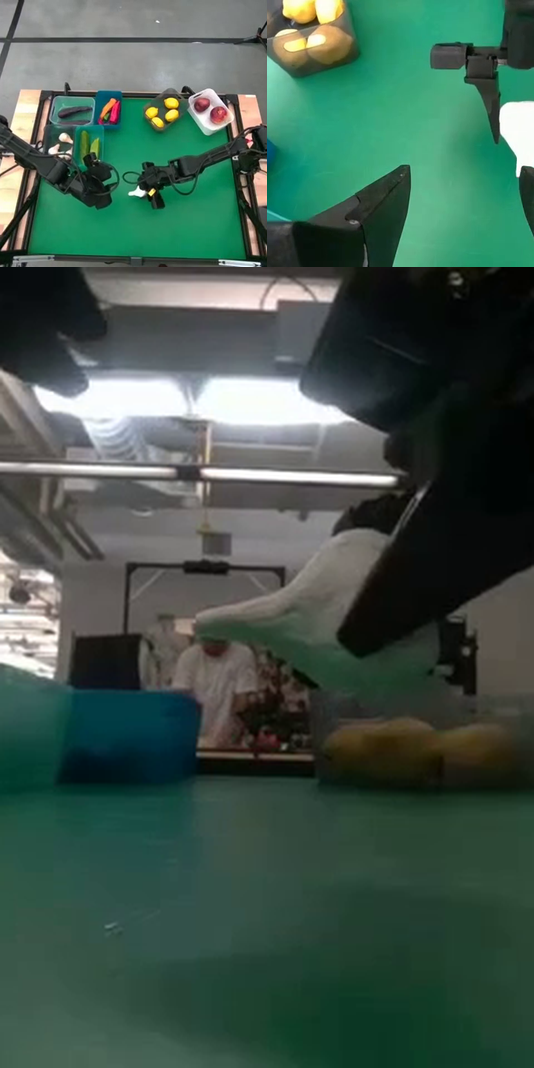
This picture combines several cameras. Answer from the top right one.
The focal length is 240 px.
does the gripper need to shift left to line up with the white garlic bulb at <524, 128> Nope.
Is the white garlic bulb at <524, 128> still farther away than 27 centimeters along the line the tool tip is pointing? Nope.
